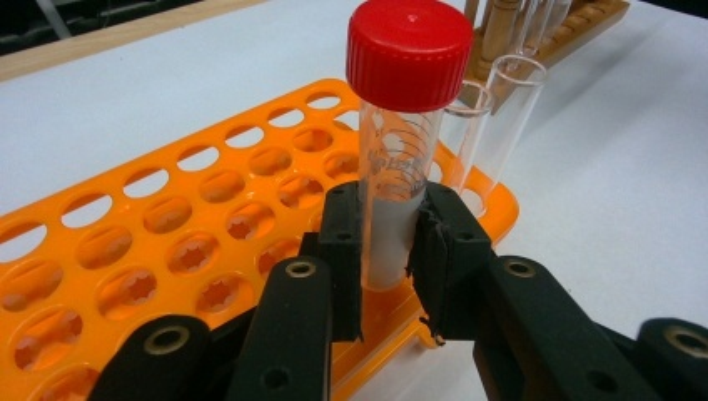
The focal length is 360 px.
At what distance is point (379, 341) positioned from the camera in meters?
0.108

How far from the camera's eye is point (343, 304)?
0.261 ft

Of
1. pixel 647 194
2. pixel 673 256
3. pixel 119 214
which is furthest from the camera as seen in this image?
pixel 647 194

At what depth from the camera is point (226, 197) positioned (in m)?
0.145

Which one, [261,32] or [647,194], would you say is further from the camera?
[261,32]

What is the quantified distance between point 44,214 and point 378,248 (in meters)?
0.130

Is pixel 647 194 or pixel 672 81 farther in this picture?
pixel 672 81

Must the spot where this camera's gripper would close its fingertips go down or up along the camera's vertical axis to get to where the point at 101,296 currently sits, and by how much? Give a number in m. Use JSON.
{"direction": "down", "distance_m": 0.023}

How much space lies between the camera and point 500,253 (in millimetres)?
182

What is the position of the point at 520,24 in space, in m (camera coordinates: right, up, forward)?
(0.112, 0.120, 0.244)

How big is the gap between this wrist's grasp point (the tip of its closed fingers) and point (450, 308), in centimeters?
4.7

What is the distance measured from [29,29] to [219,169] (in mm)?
2158

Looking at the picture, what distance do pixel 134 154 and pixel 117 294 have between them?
0.140 metres

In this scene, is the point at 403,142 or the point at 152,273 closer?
the point at 403,142

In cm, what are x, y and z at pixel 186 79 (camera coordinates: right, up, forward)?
(-13.2, 9.6, 28.3)

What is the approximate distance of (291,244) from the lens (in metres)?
0.130

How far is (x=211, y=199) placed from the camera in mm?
144

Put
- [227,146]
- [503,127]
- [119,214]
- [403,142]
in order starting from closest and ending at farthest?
[403,142] → [503,127] → [119,214] → [227,146]

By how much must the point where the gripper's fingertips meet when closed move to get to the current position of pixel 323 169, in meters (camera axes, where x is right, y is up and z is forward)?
(-0.023, 0.021, 0.039)

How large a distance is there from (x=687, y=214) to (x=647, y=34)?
23.7 cm

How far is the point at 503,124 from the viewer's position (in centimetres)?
11.0

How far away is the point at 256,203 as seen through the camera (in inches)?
5.52

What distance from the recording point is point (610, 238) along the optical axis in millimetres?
189

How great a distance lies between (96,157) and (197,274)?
160 millimetres

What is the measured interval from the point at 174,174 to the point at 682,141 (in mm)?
308

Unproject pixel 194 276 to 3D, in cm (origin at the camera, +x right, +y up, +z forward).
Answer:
(-5.3, -2.5, 11.9)

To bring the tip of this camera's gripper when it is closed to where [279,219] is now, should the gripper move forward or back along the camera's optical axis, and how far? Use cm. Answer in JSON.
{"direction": "forward", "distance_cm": 2.1}
